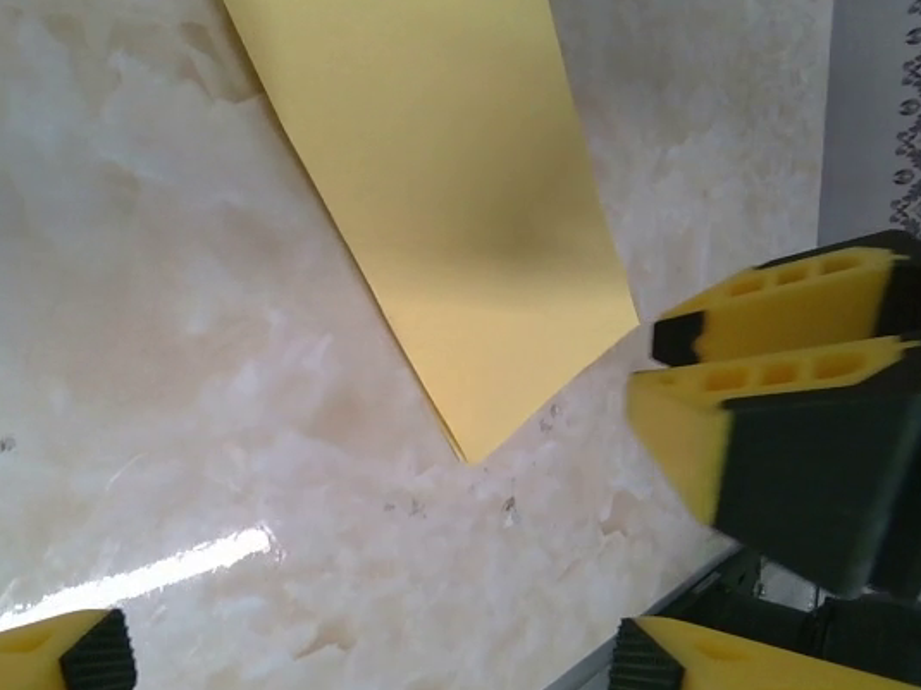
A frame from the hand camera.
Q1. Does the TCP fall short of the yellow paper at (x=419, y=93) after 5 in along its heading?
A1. yes

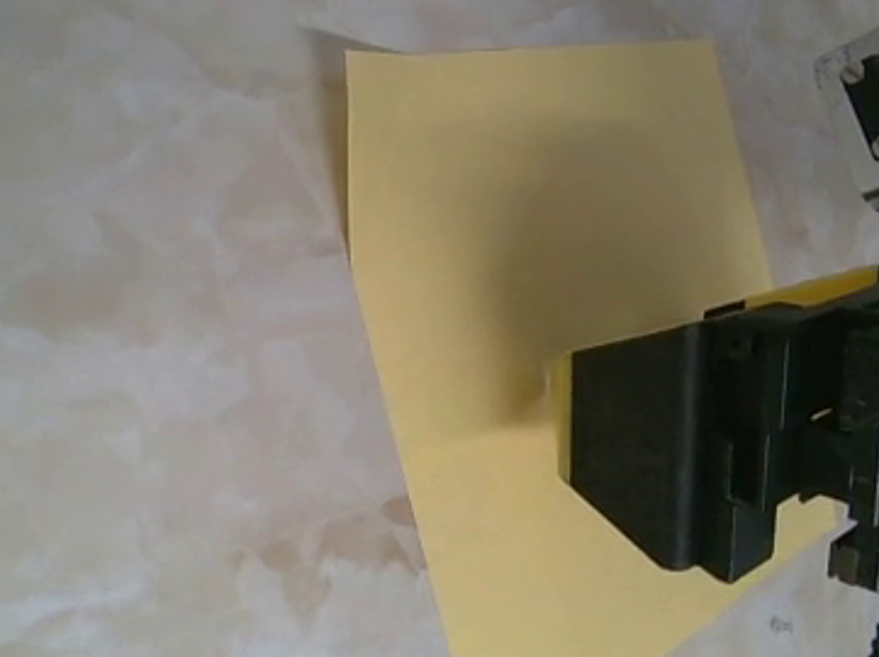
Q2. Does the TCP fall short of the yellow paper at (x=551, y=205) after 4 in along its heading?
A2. yes

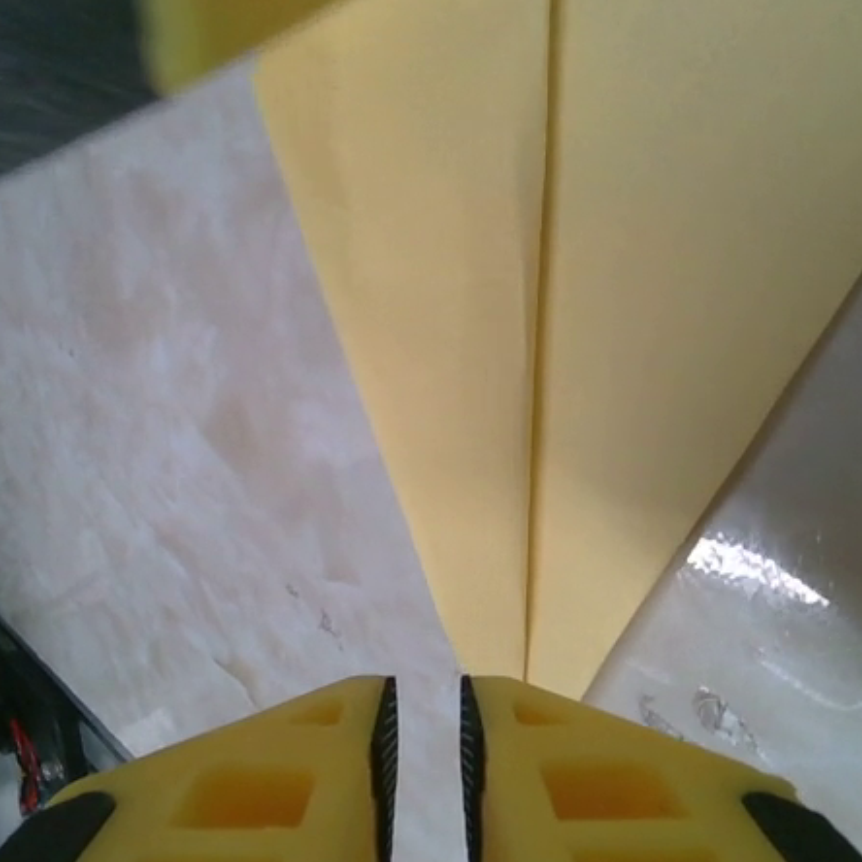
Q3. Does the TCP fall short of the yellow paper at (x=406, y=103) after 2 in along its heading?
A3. yes

